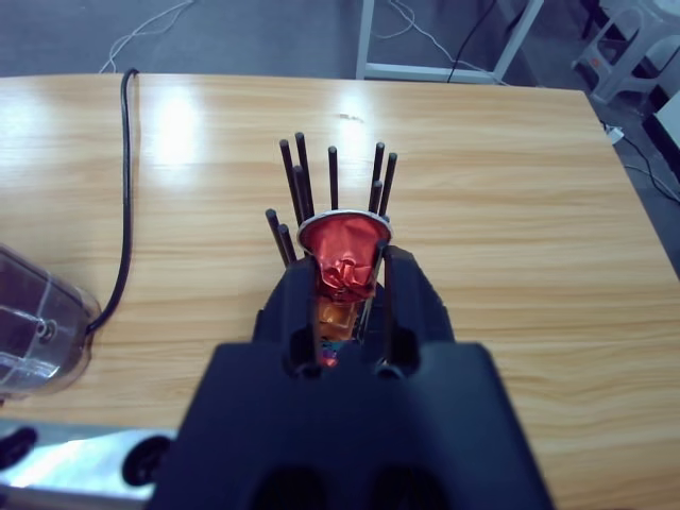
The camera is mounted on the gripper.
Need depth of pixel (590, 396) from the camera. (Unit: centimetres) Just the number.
29.1
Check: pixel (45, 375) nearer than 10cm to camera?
no
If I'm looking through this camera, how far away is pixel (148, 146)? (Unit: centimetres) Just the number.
37.3
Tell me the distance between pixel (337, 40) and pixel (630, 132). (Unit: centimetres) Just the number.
163.4
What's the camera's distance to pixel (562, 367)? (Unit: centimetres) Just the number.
30.2
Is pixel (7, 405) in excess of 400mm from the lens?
no
